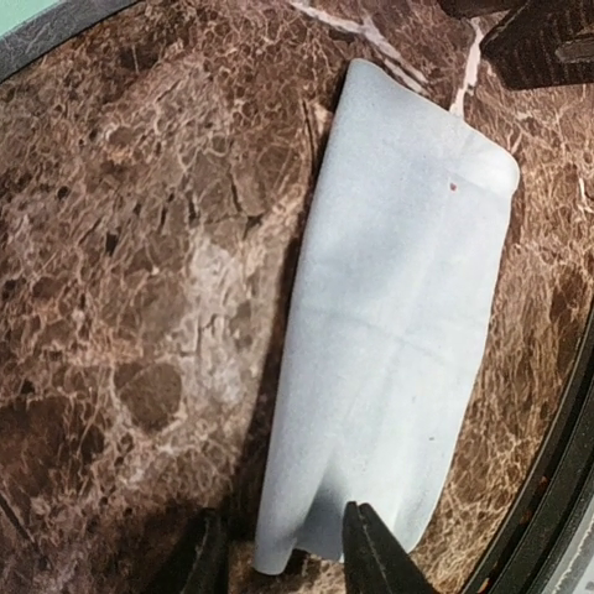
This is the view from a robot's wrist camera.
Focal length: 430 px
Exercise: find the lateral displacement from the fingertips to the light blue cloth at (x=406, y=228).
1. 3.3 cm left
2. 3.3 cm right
2.

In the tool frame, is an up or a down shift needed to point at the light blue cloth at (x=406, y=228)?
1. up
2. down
1.

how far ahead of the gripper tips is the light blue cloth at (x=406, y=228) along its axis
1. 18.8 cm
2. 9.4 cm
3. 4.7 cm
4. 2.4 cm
3.

